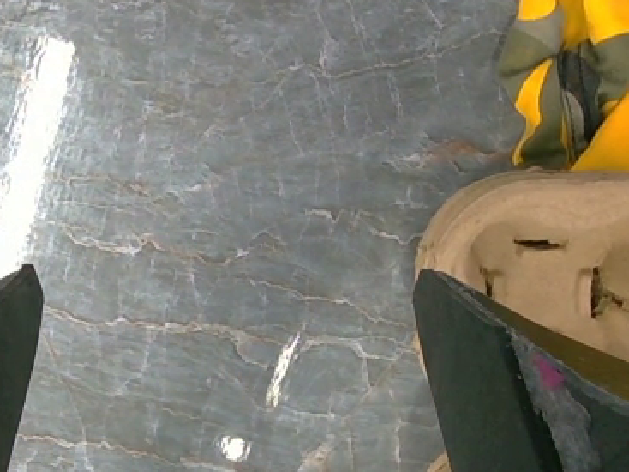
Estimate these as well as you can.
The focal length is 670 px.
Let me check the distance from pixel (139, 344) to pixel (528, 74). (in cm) 21.8 cm.
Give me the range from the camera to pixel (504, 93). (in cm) 31.0 cm.
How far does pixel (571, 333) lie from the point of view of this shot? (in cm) 30.1 cm.
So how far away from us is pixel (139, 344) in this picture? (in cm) 33.0 cm.
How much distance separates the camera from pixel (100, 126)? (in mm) 308 mm.
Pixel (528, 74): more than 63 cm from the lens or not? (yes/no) No.
